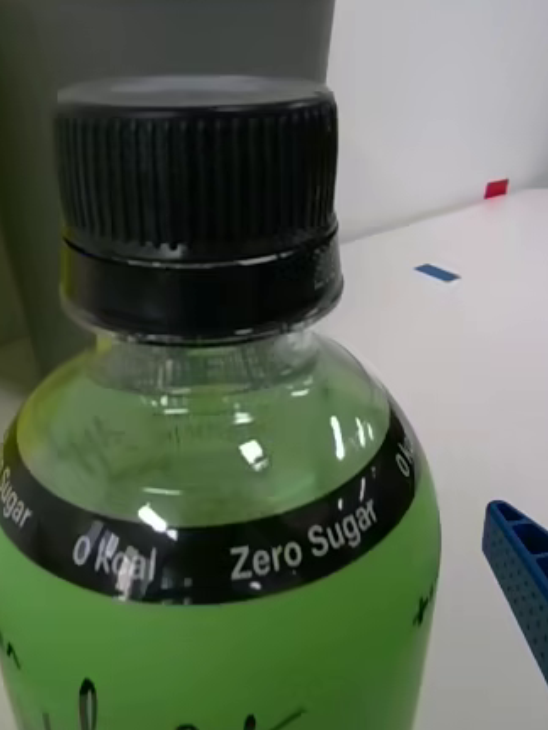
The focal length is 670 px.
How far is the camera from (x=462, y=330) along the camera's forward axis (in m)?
0.476

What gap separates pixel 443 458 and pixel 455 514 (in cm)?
4.3

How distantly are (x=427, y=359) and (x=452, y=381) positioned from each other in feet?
0.096

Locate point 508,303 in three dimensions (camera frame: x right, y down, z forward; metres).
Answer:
(0.180, -0.048, 0.517)

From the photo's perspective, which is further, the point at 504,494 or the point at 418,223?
the point at 418,223

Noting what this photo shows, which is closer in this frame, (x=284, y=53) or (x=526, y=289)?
(x=284, y=53)

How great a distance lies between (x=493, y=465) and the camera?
1.128ft

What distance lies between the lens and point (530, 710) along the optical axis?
0.756 ft

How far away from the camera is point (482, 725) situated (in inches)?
8.88

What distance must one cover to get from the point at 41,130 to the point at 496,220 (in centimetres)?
54.1

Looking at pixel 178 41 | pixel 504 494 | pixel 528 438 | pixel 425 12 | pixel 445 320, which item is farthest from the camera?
pixel 425 12

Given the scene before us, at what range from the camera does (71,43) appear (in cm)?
25.2

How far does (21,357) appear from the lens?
0.442 m

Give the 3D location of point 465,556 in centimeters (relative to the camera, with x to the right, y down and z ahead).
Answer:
(8.2, 8.2, 29.0)

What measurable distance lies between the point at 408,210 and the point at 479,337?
0.257 metres

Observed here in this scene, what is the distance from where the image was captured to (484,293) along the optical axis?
533mm

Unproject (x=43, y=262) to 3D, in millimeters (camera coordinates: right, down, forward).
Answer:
(-116, -51, 326)

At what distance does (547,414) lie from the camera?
0.384 metres

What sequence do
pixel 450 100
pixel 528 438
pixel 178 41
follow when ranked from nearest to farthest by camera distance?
pixel 178 41
pixel 528 438
pixel 450 100

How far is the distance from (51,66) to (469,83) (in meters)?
0.521

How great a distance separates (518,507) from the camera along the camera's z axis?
1.042 feet

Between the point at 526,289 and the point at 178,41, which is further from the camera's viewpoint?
the point at 526,289

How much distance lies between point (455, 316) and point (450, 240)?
0.174m
